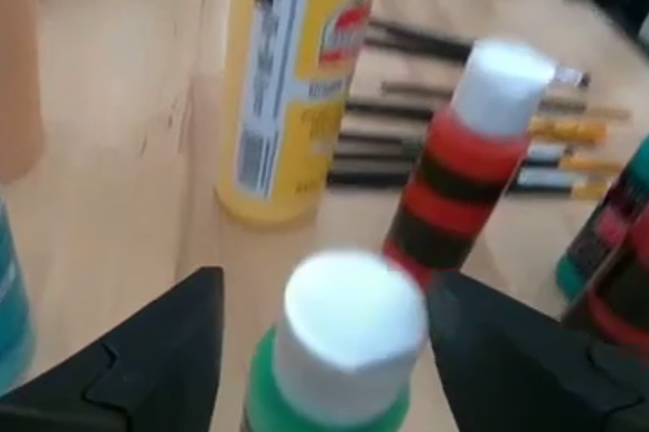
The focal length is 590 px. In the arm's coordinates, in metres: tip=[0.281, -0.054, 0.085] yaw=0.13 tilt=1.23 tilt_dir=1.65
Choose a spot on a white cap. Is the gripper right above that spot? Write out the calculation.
White cap: pixel (351, 340)
Spot straight below the gripper: (330, 298)
Gap right in the picture ≈ 0.003 m
Gap up in the picture ≈ -0.009 m
Picture right, in the arm's axes = (cos(yaw), sin(yaw)) = (cos(0.13), sin(0.13)) = (0.992, 0.130)
Picture up, in the arm's axes = (-sin(yaw), cos(yaw)) = (-0.130, 0.992)
Move = gap right × picture right + gap up × picture up = 0.003 × (0.992, 0.130) + (-0.009) × (-0.130, 0.992) = (0.004, -0.009) m
Goal = tip + move = (0.281, -0.054) + (0.004, -0.009) = (0.285, -0.063) m
Distance to move = √(0.004² + (-0.009)²) = 0.010 m
Lined up (within 0.02 m)? 0.010 < 0.02, so yes
